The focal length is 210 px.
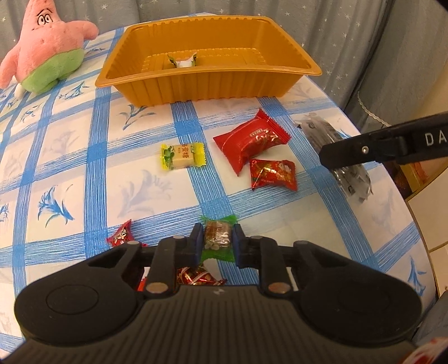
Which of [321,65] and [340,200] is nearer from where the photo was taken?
[340,200]

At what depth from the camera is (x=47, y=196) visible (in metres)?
0.185

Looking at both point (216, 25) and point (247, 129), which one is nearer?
point (247, 129)

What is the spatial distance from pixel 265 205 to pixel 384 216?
14.5 cm

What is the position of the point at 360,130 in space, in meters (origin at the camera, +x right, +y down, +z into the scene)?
(0.851, -0.278, 1.022)

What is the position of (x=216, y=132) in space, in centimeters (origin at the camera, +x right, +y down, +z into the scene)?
(-0.3, -5.2, 23.7)

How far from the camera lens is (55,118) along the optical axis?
25.5 centimetres

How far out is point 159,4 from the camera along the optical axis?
52.7 cm

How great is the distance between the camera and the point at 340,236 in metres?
0.170

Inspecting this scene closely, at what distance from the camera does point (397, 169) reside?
1112mm

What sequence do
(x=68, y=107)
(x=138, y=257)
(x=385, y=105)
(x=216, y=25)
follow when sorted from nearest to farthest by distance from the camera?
(x=138, y=257) → (x=68, y=107) → (x=216, y=25) → (x=385, y=105)

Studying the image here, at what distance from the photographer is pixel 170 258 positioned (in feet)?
0.261

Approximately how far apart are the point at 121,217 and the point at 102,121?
0.487 ft

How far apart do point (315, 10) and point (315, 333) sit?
1028mm

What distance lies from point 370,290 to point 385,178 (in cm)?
22.6

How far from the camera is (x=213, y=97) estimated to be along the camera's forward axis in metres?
0.266

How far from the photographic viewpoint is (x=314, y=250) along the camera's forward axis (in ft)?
0.274

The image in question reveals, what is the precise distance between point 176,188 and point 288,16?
914mm

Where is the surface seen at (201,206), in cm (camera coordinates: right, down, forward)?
(-1.5, 2.7, 18.7)

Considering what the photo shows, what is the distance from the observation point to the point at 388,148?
0.090 metres

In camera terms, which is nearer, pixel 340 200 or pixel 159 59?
pixel 340 200

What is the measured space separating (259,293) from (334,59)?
1.273 metres

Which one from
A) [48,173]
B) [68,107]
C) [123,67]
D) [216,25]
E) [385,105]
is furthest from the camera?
[385,105]
